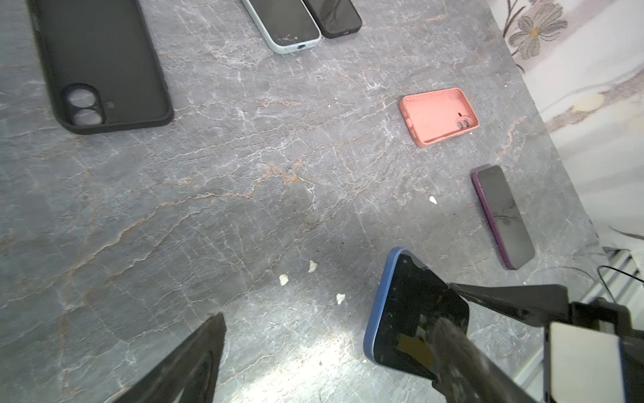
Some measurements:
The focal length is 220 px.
Is 0.8 m more than the distance from the fingertips to the purple-edged phone at (504, 217)? yep
How far should you strafe to line up with the black case at (97, 53)? left 0.195 m
Relative to the gripper, where exactly is the pink case at (439, 115): left/right, above/below, ahead/behind? right 0.179 m, then up 0.039 m, then forward 0.311 m
How much more must the gripper move forward for its fingers to be level with the black case at (97, 53)? 0.164 m
Teleop check: in the wrist view, should I jog up or down to line up with the black case at (97, 53), and how far? up 0.105 m
